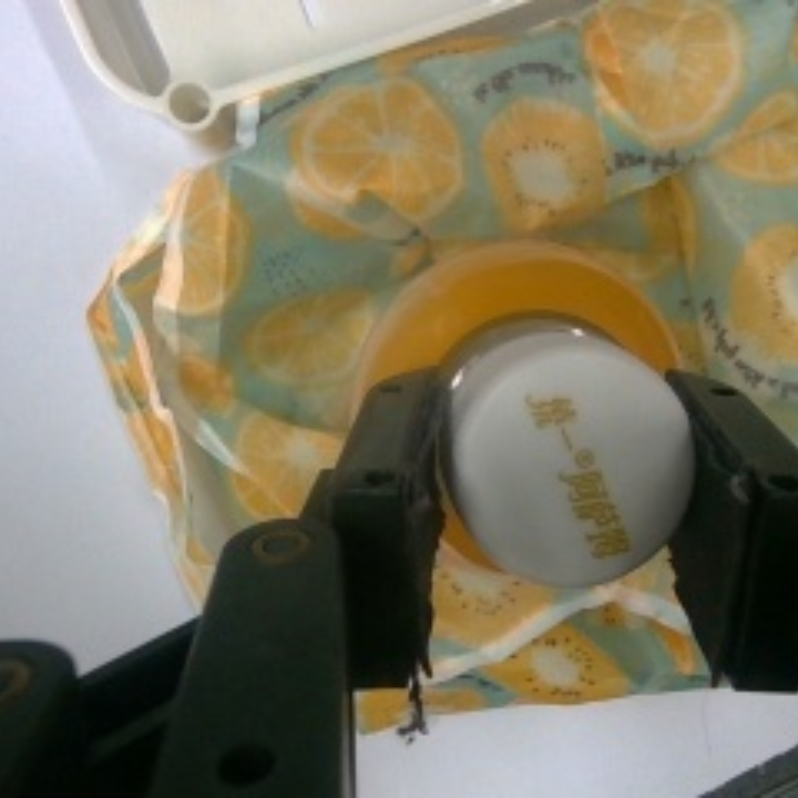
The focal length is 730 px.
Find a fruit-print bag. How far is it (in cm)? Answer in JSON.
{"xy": [709, 141], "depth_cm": 23.1}
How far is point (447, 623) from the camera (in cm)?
22.1
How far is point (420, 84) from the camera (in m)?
0.204
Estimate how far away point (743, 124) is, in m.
0.233
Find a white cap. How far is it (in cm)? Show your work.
Position in the image: (570, 447)
Edges: (553, 584), (584, 330)
Size in pixels = sqrt((584 - 553)^2 + (584 - 330)^2) = 256 px
Physical size: about 3.3 cm
Depth = focal length * physical size / size in pixels = 730 * 3.3 / 256 = 9.4 cm
